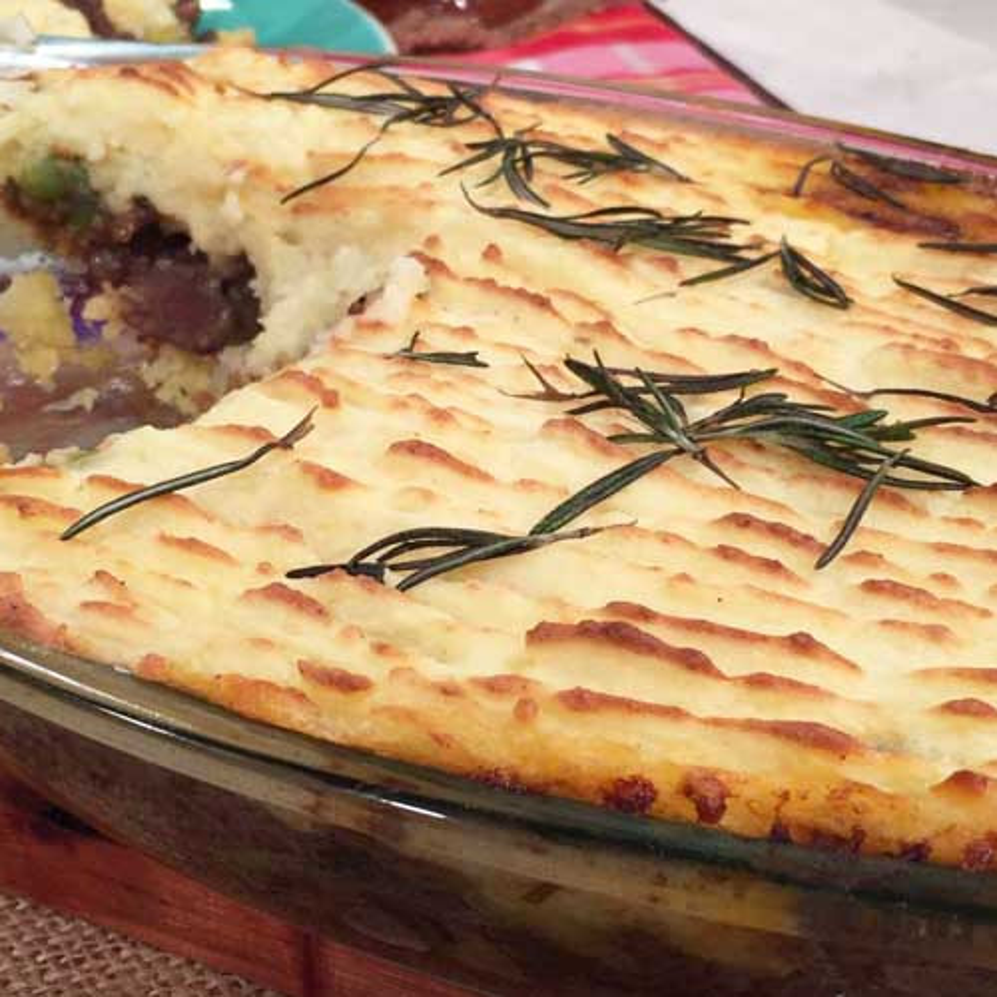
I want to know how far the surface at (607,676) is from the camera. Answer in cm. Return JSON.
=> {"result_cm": 26.9}
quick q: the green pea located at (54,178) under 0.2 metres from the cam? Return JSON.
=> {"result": false}
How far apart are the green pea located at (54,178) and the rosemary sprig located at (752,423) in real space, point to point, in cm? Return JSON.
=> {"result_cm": 14.7}
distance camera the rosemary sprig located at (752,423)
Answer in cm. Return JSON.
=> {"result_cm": 30.9}
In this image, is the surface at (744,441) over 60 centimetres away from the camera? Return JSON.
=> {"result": false}
